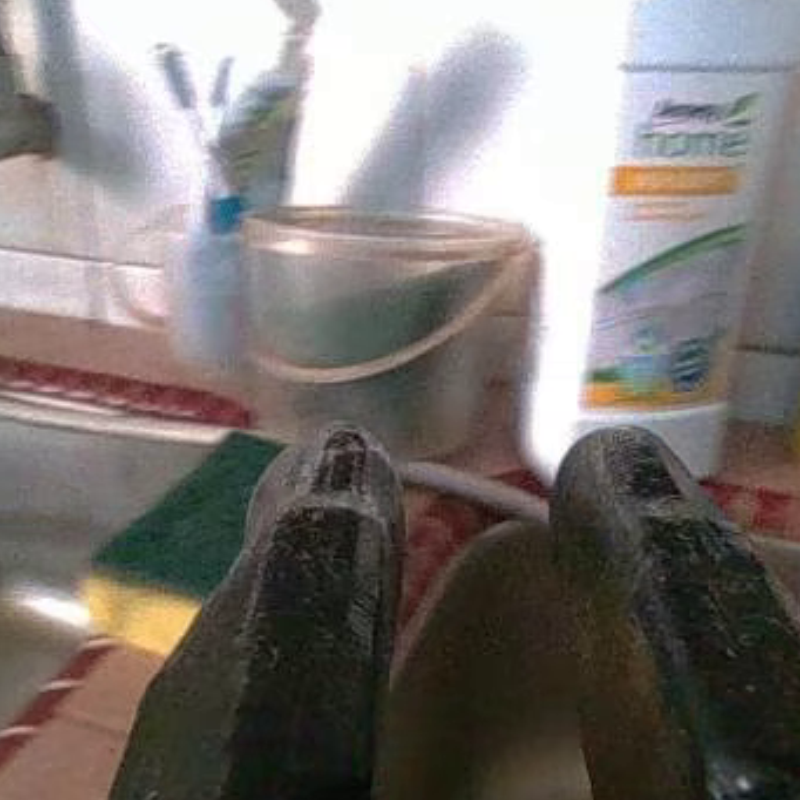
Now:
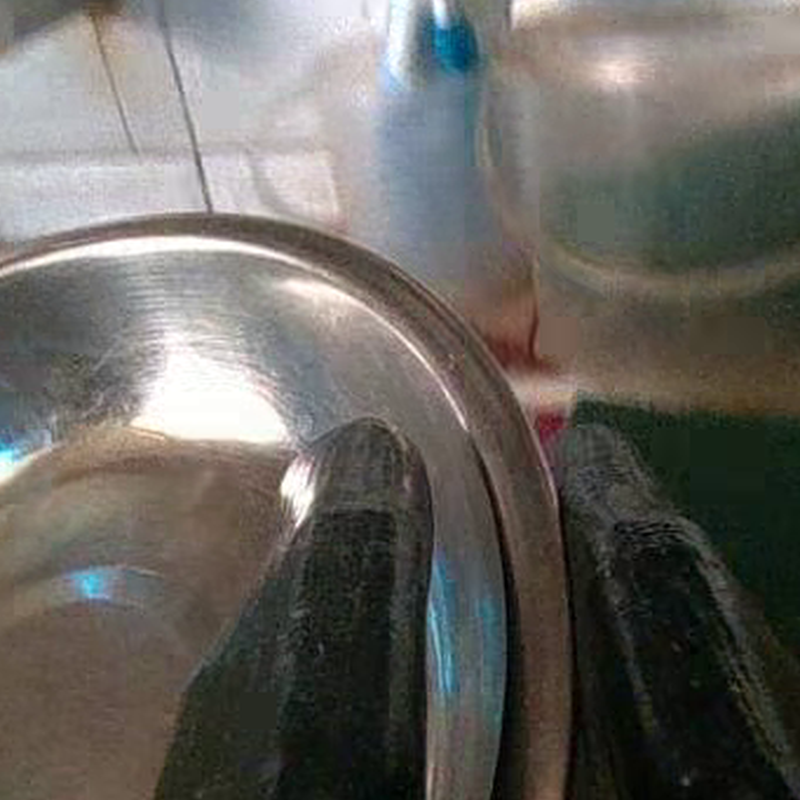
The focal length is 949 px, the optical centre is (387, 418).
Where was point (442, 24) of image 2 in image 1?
[225, 203]
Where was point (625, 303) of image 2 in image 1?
[287, 384]
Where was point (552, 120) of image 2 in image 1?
[259, 268]
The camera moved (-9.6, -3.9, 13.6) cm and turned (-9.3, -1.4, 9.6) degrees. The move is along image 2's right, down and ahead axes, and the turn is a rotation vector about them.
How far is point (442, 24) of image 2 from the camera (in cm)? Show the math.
In image 1: (225, 203)
Lens distortion: small
With the camera's turn undone = (225, 203) rotated by (9.3, 1.4, -9.6) degrees = (193, 66)
Shift in x = 193 − 442 = -249 px
Pixels from centre = 193 − 387 = -194 px
Depth = (focal length × move right − pixels from centre × move ahead) / shift = (949 × (-9.6) − (-194) × 13.6) / (-249) = (-9110.4 − (-2638.4)) / (-249) = -6472 / (-249) = 26.0 cm
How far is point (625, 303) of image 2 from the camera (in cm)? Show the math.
In image 1: (287, 384)
Lens distortion: small
With the camera's turn undone = (287, 384) rotated by (9.3, 1.4, -9.6) degrees = (291, 244)
Shift in x = 291 − 625 = -334 px
Pixels from centre = 291 − 387 = -96 px
Depth = (focal length × move right − pixels from centre × move ahead) / shift = (949 × (-9.6) − (-96) × 13.6) / (-334) = (-9110.4 − (-1305.6)) / (-334) = -7804.8 / (-334) = 23.4 cm
